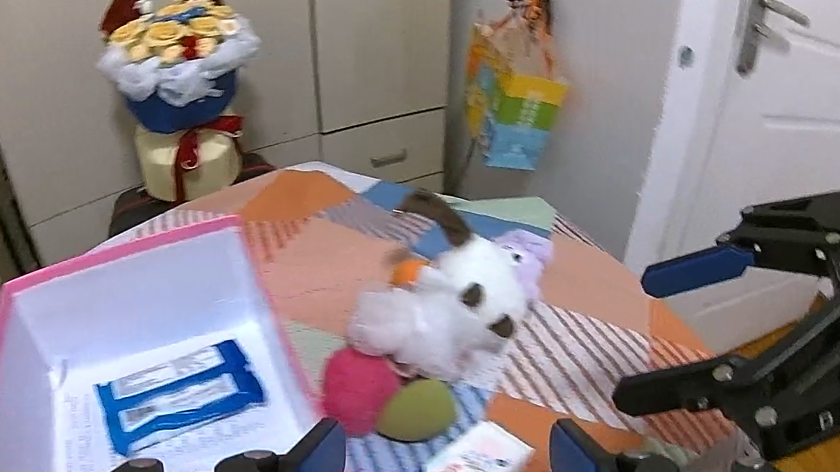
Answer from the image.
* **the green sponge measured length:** 0.057 m
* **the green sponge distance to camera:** 0.348 m
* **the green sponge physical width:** 0.039 m
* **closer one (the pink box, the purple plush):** the pink box
